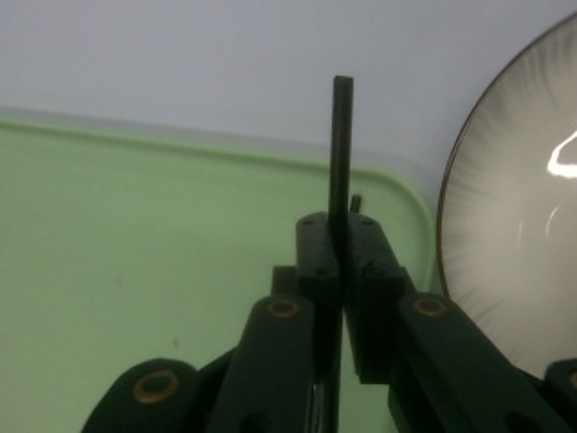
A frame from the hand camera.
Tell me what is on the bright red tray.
The tray is light green rather than red, and apart from a few tiny specks its visible surface looks empty, with the gripper above it.
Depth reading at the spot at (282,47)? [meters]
0.199 m
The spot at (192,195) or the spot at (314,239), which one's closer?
the spot at (314,239)
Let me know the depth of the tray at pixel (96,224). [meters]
0.231 m
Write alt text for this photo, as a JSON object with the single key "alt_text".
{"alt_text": "A black gripper holding a thin dark rod above a light green tray, with a pale, dark-rimmed round dish to the right."}
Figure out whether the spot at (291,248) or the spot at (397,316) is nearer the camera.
the spot at (397,316)
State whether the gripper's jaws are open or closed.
The jaws look closed, or nearly so, around a thin dark rod.
